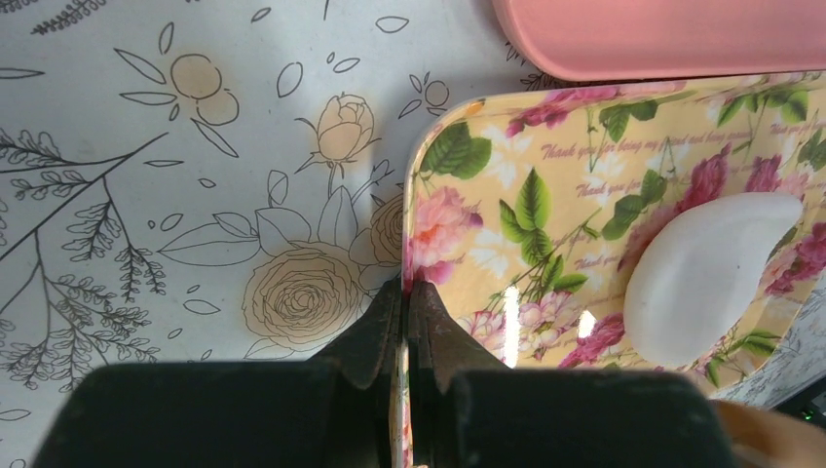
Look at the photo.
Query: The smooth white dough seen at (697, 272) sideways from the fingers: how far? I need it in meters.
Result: Right: 0.134 m.
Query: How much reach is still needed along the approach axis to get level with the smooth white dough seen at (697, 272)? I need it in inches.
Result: Around 1.2 in.
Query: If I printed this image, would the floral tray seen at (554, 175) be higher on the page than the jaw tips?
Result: Yes.
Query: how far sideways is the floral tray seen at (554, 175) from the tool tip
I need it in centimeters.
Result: Right: 5.3 cm.
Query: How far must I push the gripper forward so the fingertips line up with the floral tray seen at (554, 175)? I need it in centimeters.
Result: Around 3.5 cm.
